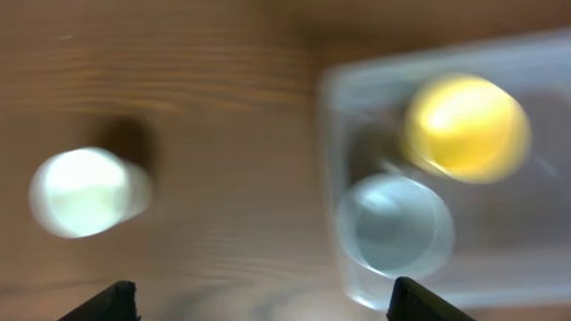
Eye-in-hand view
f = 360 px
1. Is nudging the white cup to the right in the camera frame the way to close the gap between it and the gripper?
yes
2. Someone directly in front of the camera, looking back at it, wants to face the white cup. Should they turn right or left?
right
